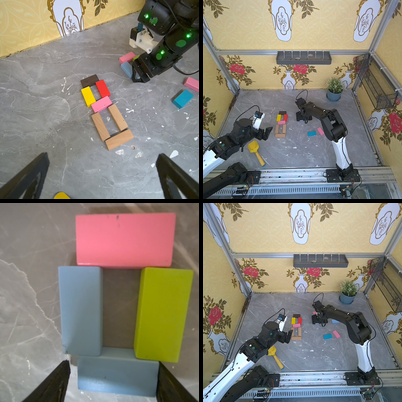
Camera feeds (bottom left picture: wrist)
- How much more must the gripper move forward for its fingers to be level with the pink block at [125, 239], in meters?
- Roughly 0.015 m.
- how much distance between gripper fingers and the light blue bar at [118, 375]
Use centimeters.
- I estimate 1.2 cm.
